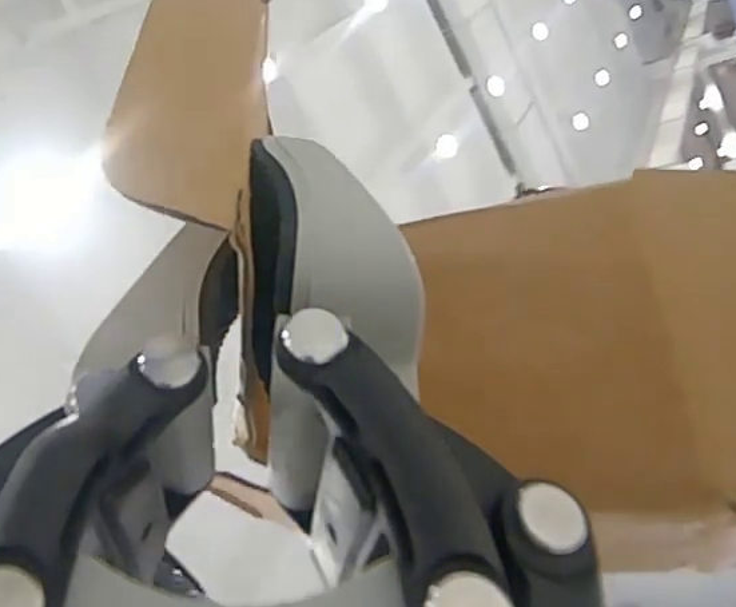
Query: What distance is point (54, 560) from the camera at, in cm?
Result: Roughly 6 cm
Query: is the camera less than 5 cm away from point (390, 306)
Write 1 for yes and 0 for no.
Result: 0
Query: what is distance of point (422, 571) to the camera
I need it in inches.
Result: Roughly 3 in
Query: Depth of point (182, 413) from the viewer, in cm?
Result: Roughly 8 cm
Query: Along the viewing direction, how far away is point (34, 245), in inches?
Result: Roughly 156 in
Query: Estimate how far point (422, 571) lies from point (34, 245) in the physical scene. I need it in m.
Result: Roughly 4.48 m
